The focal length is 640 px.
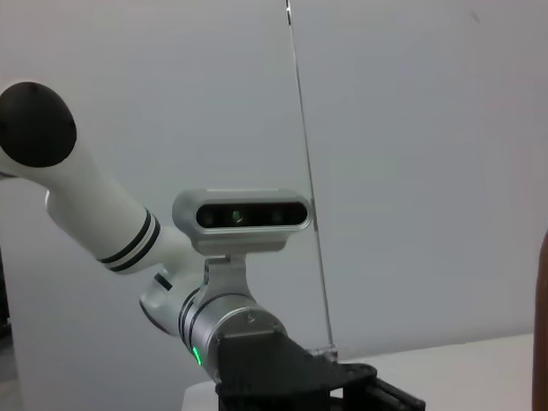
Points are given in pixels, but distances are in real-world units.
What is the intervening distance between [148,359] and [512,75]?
0.627 m

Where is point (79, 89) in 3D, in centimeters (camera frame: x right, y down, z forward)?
(-25.7, -15.4, 84.5)

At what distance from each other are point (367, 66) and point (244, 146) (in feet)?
0.651

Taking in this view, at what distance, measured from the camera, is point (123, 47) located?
84.4cm

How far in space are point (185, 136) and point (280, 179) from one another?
0.140 m

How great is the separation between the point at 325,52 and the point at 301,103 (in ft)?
0.245

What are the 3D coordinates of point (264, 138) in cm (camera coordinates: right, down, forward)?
(-1.3, -9.0, 86.2)

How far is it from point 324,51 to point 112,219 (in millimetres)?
481

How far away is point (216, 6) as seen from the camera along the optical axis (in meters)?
0.846

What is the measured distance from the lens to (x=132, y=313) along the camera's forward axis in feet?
2.865

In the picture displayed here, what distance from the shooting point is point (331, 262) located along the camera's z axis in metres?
0.879

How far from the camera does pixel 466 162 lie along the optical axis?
877mm

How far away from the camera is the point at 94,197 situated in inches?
18.03

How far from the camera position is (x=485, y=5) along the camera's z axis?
86.1 cm

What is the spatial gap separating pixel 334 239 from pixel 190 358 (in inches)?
10.07

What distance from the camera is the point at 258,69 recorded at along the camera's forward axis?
854 millimetres

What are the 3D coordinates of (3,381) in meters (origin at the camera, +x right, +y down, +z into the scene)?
(-1.044, 0.681, 2.502)

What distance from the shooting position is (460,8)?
86.0 centimetres
